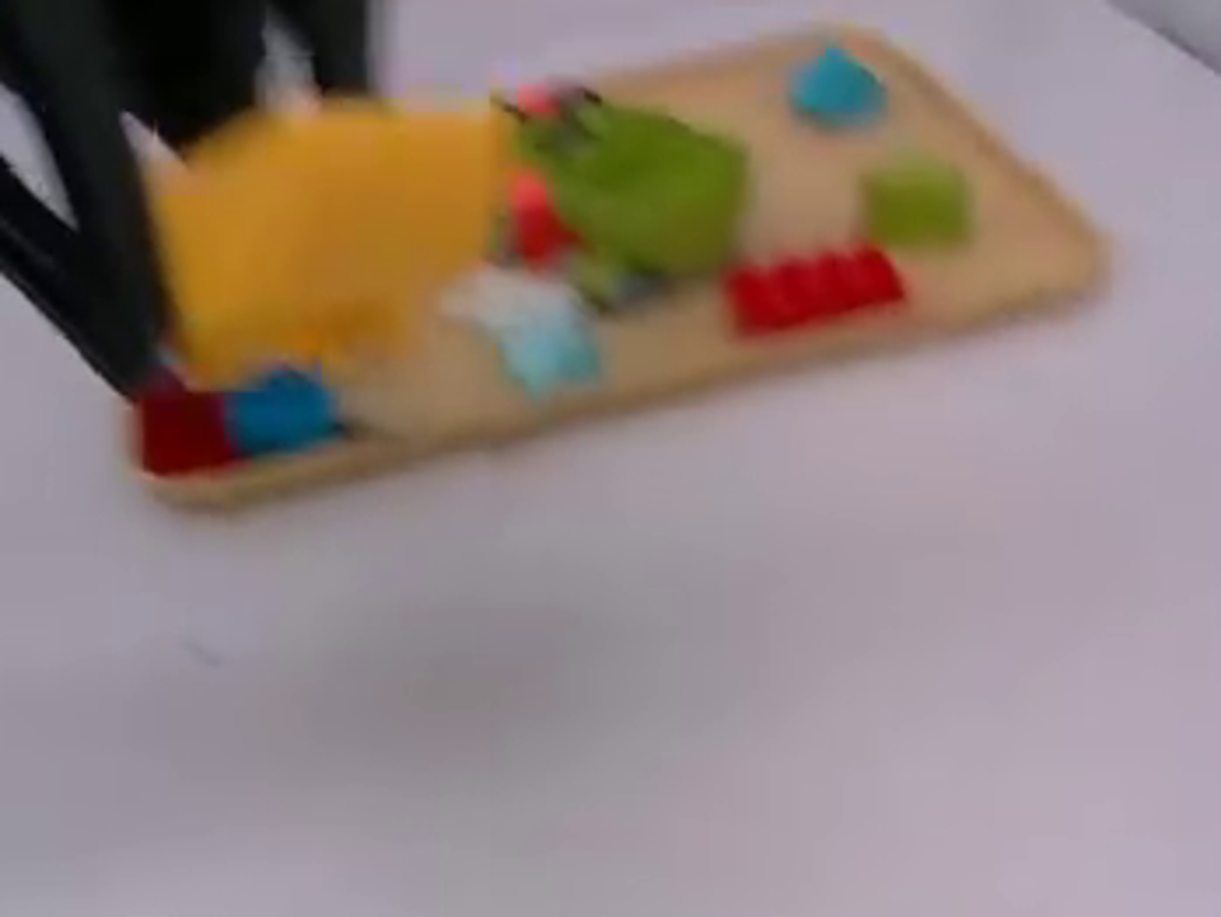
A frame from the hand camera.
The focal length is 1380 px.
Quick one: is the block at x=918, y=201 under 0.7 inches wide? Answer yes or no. No
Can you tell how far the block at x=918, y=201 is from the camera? ~21.0 inches
